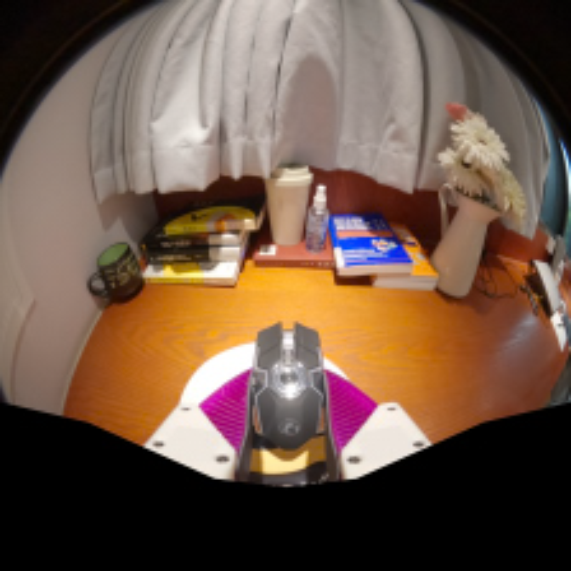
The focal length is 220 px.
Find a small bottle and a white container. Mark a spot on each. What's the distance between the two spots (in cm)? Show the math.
Small bottle: at (317, 217), depth ≈ 40.1 cm
White container: at (289, 187), depth ≈ 37.5 cm
Difference in the image plane ≈ 7.3 cm
Depth difference = 40.1 − 37.5 = 2.6 cm
Straight-line distance = √(difference in the image plane² + depth difference²) = √(7.3² + 2.6²) = 7.7 cm
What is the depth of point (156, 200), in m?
0.520
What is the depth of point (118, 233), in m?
0.399
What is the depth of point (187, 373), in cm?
28.0
